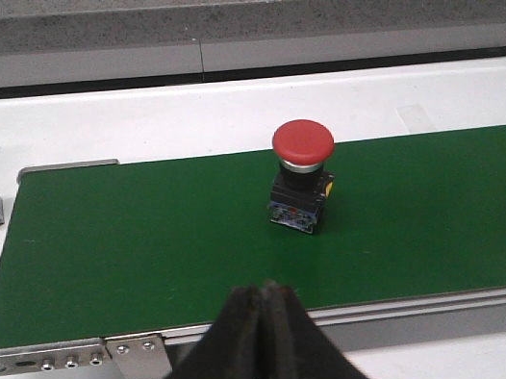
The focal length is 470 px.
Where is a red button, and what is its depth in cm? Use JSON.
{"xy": [302, 141], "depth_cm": 28.5}
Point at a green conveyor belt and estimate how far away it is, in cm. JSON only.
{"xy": [134, 247], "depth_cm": 32.9}
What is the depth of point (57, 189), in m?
0.363
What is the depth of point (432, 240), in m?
0.329
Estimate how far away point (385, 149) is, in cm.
38.8
